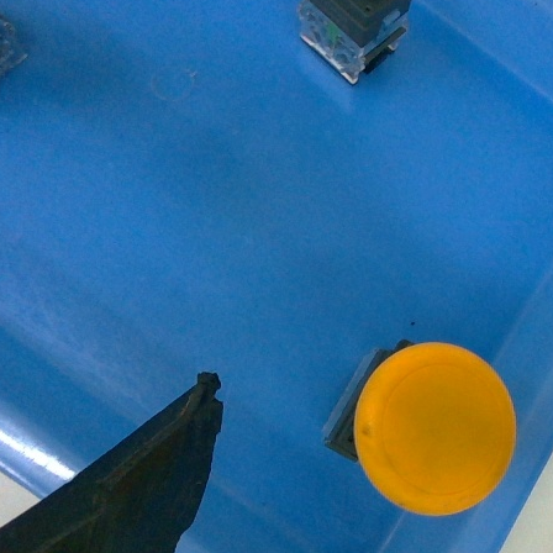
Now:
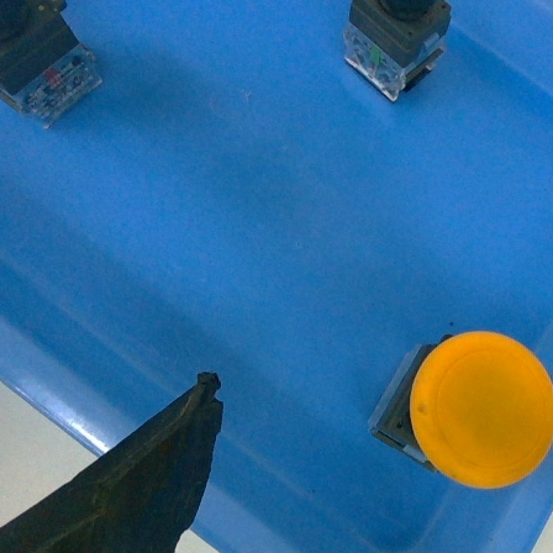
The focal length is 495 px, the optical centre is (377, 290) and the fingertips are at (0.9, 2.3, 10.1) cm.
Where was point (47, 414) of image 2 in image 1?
out of view
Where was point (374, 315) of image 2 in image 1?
[331, 315]
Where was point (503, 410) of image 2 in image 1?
[456, 430]
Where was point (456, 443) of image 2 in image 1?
[403, 469]
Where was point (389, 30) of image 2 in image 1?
[345, 5]
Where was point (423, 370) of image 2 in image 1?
[369, 386]
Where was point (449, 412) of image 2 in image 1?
[397, 435]
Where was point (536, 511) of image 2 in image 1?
[499, 519]
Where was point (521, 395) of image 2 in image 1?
[476, 415]
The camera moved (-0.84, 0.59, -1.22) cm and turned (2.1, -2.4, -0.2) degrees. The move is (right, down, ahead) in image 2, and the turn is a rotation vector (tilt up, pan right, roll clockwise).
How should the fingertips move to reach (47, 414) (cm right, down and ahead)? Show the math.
Same point in image 1: out of view, so can't triangulate
Depth by eye ~ 14.5 cm
Right of the camera = (x - centre x) * depth / focal length = (47 - 377) * 14.5 / 495 = -9.7 cm
Down from the camera = (y - centre y) * depth / focal length = (414 - 290) * 14.5 / 495 = 3.6 cm
Offset = (right, down, depth) - fingertips = (-9.7, 3.6, 14.5) - (0.9, 2.3, 10.1) = (-10.6, 1.3, 4.4) cm
Is that point where the fingertips would close? no
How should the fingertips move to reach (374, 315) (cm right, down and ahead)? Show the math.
Same point in image 1: (331, 315)
Lens distortion: small
Without the rotation = (331, 315) rotated by (-2.1, 2.4, 0.2) degrees = (352, 333)
Parallax in x = 352 - 374 = -22 px
Pixels from centre = 352 - 377 = -25 px
Depth = (focal length * move right - pixels from centre * move ahead) / parallax = (495 * (-0.84) - (-25) * (-1.22)) / (-22) = (-415.8 - 30.5) / (-22) = -446.3 / (-22) = 20.3 cm
Right of the camera = (x - centre x) * depth / focal length = (374 - 377) * 20.3 / 495 = -0.1 cm
Down from the camera = (y - centre y) * depth / focal length = (315 - 290) * 20.3 / 495 = 1.0 cm
Offset = (right, down, depth) - fingertips = (-0.1, 1.0, 20.3) - (0.9, 2.3, 10.1) = (-1.0, -1.3, 10.2) cm
Is that point where the fingertips would close? no
